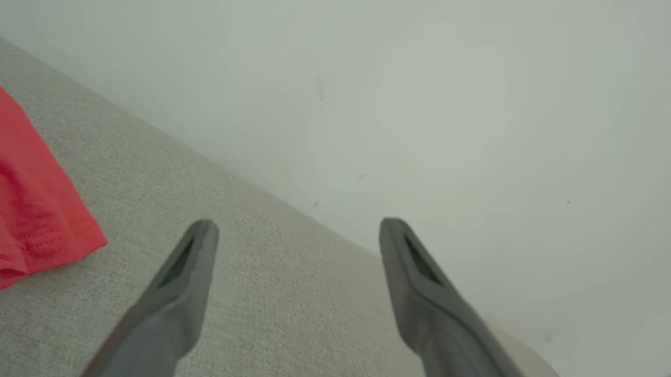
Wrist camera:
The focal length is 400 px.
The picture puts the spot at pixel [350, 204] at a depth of 78.1 cm.
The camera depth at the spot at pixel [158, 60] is 59.0 cm.
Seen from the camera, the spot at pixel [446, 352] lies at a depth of 7.4 cm.
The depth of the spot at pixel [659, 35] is 69.7 cm.
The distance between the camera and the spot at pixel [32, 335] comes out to 16.5 cm.
